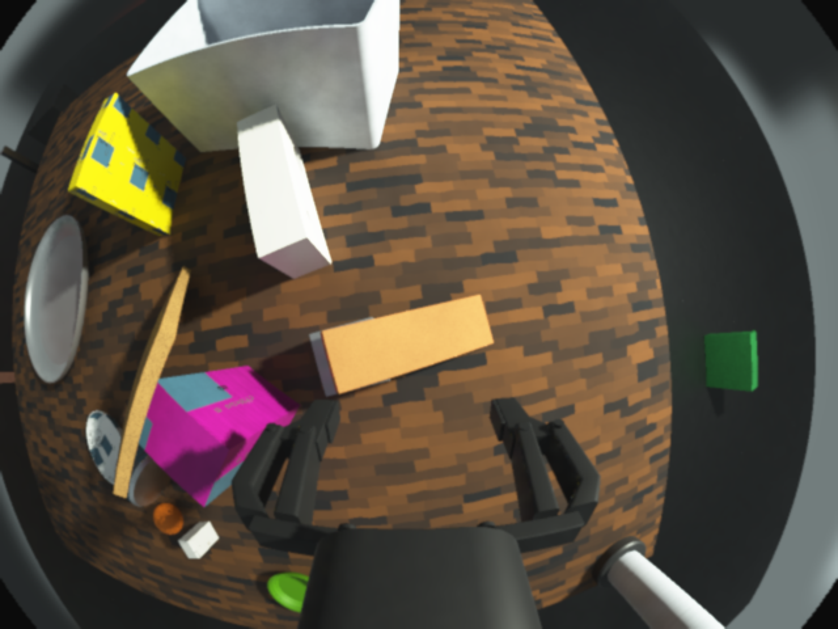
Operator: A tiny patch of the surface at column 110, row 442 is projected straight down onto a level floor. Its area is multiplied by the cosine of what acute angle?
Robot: 0°.
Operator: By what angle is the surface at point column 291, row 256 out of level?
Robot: 90°.
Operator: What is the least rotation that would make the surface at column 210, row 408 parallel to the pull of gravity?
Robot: 0°.
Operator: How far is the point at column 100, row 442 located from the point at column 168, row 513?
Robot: 17.7 centimeters.
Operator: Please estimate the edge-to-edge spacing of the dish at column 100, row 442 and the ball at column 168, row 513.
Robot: 5.9 centimeters.
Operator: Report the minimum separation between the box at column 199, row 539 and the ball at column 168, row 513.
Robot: 1.8 centimeters.
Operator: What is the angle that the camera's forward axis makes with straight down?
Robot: 6°.
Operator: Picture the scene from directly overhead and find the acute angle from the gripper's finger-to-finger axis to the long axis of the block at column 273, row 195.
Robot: 70°.
